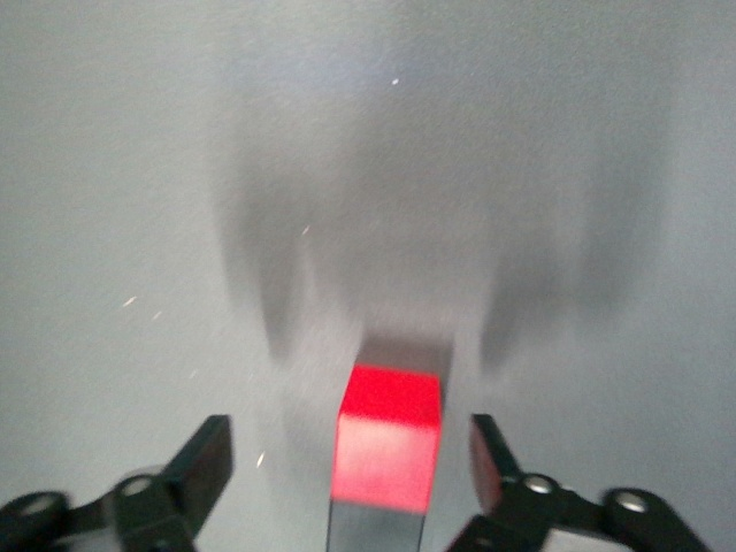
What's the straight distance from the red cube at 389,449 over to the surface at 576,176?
4.5 inches
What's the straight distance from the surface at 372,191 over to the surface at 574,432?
5.0 inches
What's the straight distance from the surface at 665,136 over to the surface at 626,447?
4.8 inches
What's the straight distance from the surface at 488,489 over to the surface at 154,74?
6.9 inches
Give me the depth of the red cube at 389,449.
5.8 inches
